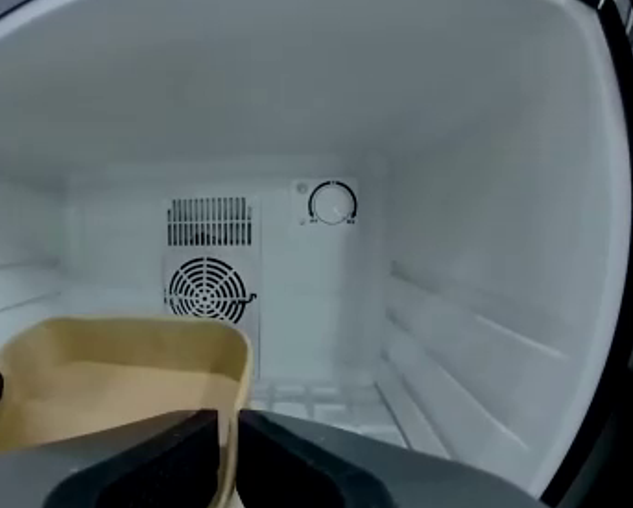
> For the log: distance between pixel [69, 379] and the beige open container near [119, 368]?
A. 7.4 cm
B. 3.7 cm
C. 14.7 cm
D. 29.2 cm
B
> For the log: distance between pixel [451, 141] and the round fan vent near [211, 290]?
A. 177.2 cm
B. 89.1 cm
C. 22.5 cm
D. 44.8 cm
C
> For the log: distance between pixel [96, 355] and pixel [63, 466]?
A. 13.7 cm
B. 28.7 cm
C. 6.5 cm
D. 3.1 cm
A
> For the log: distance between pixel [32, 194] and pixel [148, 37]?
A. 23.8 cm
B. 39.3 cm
A
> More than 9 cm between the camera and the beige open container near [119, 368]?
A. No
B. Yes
B
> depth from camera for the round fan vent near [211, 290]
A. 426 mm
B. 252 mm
B
